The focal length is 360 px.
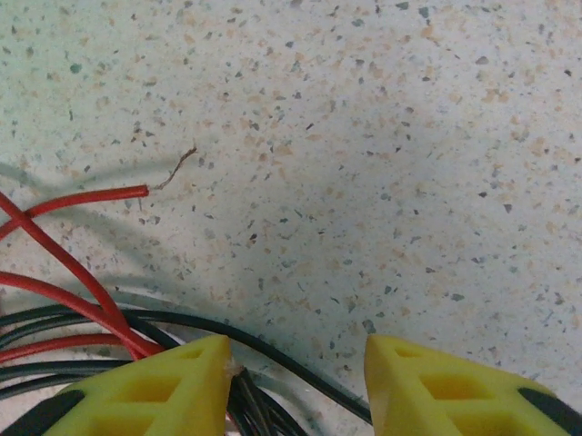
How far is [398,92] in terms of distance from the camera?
0.350 ft

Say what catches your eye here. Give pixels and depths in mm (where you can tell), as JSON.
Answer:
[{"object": "cables", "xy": [118, 327]}, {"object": "table", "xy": [364, 136], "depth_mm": 107}]

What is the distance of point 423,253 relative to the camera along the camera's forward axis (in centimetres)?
10.8

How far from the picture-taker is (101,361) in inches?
4.21

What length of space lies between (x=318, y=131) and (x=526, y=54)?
0.066 metres

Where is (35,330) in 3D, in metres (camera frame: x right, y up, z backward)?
(-0.079, -0.033, -0.108)

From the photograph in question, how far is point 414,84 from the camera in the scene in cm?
10.7

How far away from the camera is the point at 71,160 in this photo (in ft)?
0.362

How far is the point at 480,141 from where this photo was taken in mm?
106

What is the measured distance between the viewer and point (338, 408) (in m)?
0.109

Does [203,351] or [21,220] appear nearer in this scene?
[203,351]

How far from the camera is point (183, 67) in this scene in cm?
10.9

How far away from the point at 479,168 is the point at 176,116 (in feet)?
0.306

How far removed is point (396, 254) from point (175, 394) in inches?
2.82

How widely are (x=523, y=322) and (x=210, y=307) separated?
96mm

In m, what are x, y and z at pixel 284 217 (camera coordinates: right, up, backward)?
(-0.002, 0.001, -0.109)
